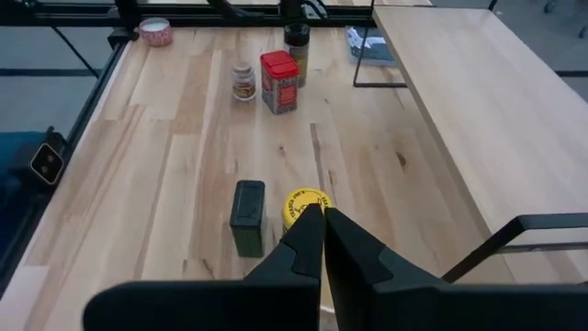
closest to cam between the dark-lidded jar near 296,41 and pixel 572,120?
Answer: pixel 572,120
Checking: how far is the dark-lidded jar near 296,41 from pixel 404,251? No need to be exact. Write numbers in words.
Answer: three hundred sixty-two millimetres
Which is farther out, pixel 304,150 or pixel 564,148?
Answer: pixel 304,150
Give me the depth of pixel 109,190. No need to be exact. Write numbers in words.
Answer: four hundred six millimetres
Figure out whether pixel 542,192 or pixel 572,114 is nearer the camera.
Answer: pixel 542,192
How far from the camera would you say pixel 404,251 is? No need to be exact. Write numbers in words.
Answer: three hundred seventy-three millimetres
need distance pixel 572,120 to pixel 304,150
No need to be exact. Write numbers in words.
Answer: three hundred twenty-three millimetres
